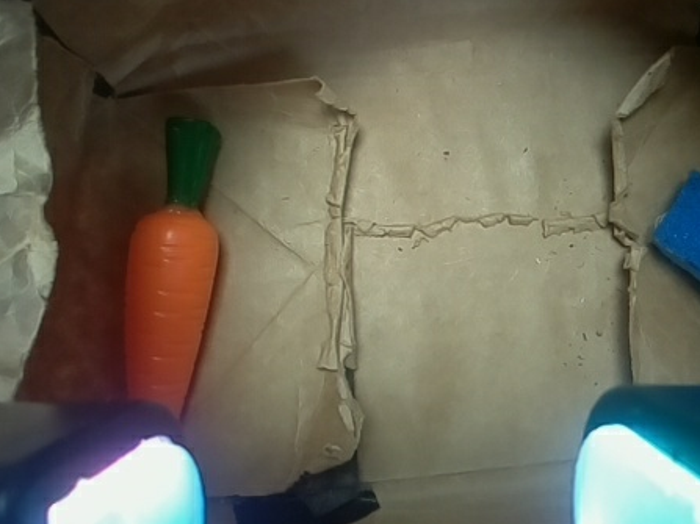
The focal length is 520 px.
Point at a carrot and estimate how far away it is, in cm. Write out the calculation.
Location: (173, 243)
Opposite edges: (129, 257), (214, 272)
Apparent span = sqrt((214 - 129)^2 + (272 - 257)^2) = 86 px
Physical span ≈ 2.9 cm
Depth = focal length * physical span / apparent span = 520 * 2.9 / 86 = 17.5 cm
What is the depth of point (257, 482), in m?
0.184
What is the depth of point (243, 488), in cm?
18.4
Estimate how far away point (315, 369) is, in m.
0.188
